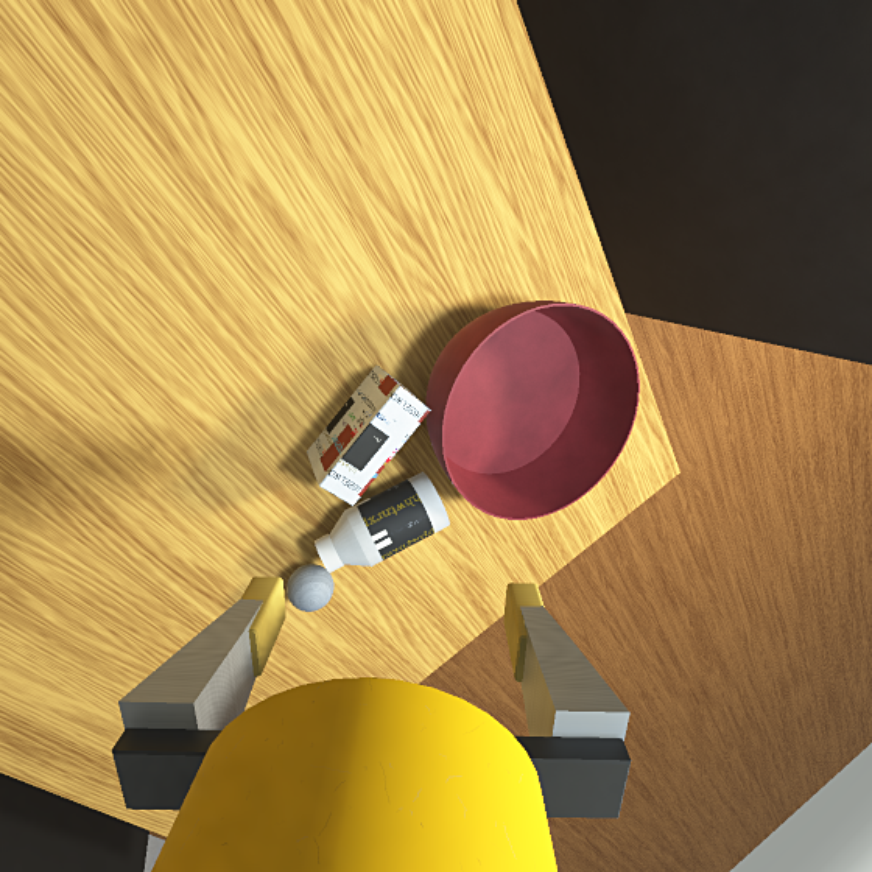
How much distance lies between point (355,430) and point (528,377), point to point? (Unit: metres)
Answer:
0.17
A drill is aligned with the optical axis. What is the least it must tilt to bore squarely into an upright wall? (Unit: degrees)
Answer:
59
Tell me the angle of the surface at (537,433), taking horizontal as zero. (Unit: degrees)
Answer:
0
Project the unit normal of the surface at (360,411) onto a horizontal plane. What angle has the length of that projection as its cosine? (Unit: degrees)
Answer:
0
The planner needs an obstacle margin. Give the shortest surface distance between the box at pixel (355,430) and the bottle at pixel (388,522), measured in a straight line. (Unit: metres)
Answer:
0.03
